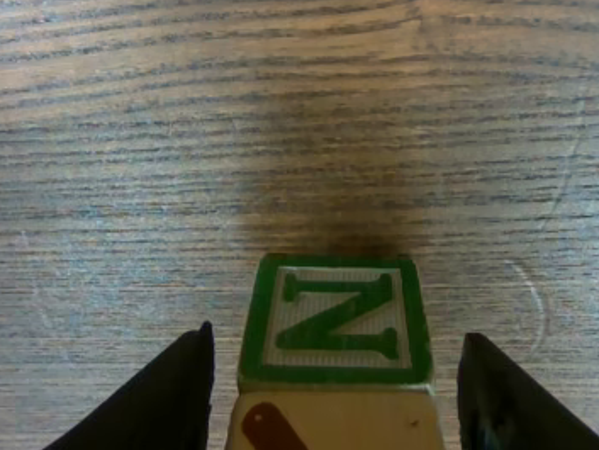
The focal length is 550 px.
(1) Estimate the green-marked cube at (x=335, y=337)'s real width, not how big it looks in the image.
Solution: About 2.8 centimetres
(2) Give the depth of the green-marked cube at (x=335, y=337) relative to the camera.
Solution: About 8.3 centimetres
